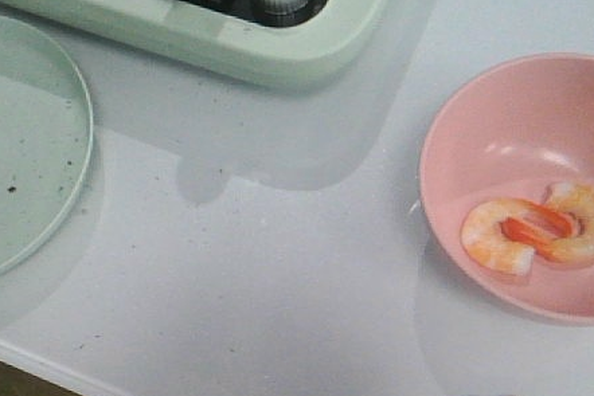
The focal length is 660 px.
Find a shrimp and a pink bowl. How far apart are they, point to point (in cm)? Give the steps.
Shrimp: pixel (485, 240), depth ≈ 34.0 cm
Pink bowl: pixel (542, 120), depth ≈ 34.5 cm
Gap across the image ≈ 7.0 cm
Depth gap = 34.5 - 34.0 = 0.5 cm
Distance = √(gap across the image² + depth gap²) = √(7.0² + 0.5²) = 7.0 cm
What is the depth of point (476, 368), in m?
0.337
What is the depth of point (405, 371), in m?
0.339
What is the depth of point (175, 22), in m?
0.351
